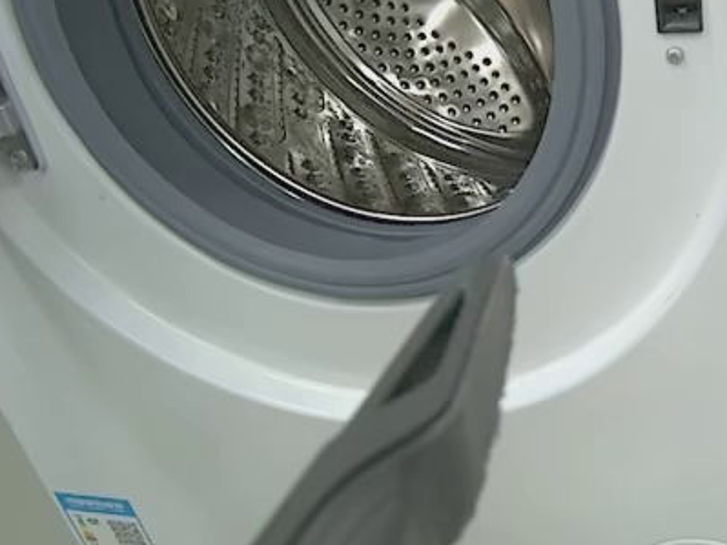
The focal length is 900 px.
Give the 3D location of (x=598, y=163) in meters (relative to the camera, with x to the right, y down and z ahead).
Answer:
(0.119, -0.058, 0.467)

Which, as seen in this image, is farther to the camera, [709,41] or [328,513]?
[709,41]

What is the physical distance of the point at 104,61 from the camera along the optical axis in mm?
601

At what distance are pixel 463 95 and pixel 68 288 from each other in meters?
0.404

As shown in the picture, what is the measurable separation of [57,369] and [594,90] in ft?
1.421

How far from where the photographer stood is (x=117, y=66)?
0.607 meters

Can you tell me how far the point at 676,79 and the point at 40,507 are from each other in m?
0.840

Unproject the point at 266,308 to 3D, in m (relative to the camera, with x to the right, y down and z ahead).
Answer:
(-0.057, 0.022, 0.616)

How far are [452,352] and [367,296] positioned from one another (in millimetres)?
478

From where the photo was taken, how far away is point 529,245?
50.5cm

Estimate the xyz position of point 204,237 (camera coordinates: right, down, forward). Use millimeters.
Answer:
(-92, -23, 610)

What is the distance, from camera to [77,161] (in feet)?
2.033

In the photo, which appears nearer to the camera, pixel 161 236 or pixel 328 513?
pixel 328 513

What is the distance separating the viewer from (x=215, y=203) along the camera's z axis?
2.019ft

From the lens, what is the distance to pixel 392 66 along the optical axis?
2.999 feet

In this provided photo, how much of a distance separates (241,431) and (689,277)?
0.335 meters

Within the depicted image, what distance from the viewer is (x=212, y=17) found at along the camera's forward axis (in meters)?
0.816

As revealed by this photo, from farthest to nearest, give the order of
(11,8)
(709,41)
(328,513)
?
(11,8) > (709,41) > (328,513)

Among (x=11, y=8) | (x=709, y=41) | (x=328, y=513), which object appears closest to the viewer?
(x=328, y=513)

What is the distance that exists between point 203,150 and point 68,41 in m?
0.101

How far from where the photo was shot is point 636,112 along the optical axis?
1.439 ft

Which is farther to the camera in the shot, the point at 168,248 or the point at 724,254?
the point at 168,248

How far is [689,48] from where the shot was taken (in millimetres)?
407
